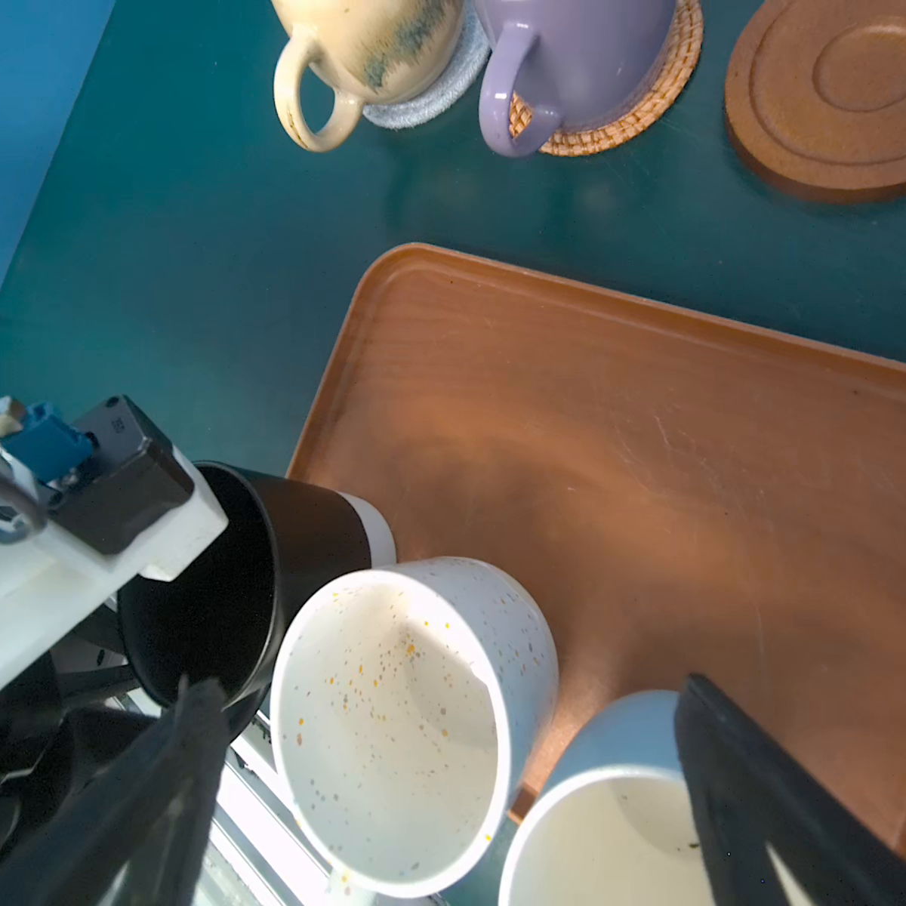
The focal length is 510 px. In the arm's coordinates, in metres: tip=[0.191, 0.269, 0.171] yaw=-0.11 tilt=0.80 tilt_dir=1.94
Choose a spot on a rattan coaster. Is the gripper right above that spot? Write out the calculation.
Rattan coaster: at (651, 85)
Going straight down, the gripper lands at: (578, 608)
Error right in the image ~ 0.052 m
Error up in the image ~ 0.236 m
Image right, in the arm's axes = (cos(yaw), sin(yaw)) = (cos(-0.11), sin(-0.11)) = (0.994, -0.110)
Image up, in the arm's axes = (-sin(yaw), cos(yaw)) = (0.110, 0.994)
Move = error right * image right + error up * image up = 0.052 * (0.994, -0.110) + 0.236 * (0.110, 0.994) = (0.078, 0.229) m
Goal = tip + move = (0.191, 0.269) + (0.078, 0.229) = (0.269, 0.498) m
Distance to move = sqrt(0.078**2 + 0.229**2) = 0.242 m
Lined up (within 0.02 m)? 0.242 >= 0.02, so no
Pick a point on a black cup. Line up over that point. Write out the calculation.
Black cup: at (318, 533)
Going straight down, the gripper lands at: (578, 608)
Error right in the image ~ -0.095 m
Error up in the image ~ 0.032 m
Image right, in the arm's axes = (cos(yaw), sin(yaw)) = (cos(-0.11), sin(-0.11)) = (0.994, -0.110)
Image up, in the arm's axes = (-sin(yaw), cos(yaw)) = (0.110, 0.994)
Move = error right * image right + error up * image up = -0.095 * (0.994, -0.110) + 0.032 * (0.110, 0.994) = (-0.091, 0.042) m
Goal = tip + move = (0.191, 0.269) + (-0.091, 0.042) = (0.100, 0.311) m
Distance to move = sqrt((-0.091)**2 + 0.042**2) = 0.100 m
Lined up to begin with (within 0.02 m)? 0.100 >= 0.02, so no
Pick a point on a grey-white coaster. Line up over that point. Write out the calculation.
Grey-white coaster: at (432, 103)
Going straight down, the gripper lands at: (578, 608)
Error right in the image ~ -0.070 m
Error up in the image ~ 0.275 m
Image right, in the arm's axes = (cos(yaw), sin(yaw)) = (cos(-0.11), sin(-0.11)) = (0.994, -0.110)
Image up, in the arm's axes = (-sin(yaw), cos(yaw)) = (0.110, 0.994)
Move = error right * image right + error up * image up = -0.070 * (0.994, -0.110) + 0.275 * (0.110, 0.994) = (-0.039, 0.281) m
Goal = tip + move = (0.191, 0.269) + (-0.039, 0.281) = (0.152, 0.550) m
Distance to move = sqrt((-0.039)**2 + 0.281**2) = 0.284 m
Lined up to begin with (within 0.02 m)? 0.284 >= 0.02, so no
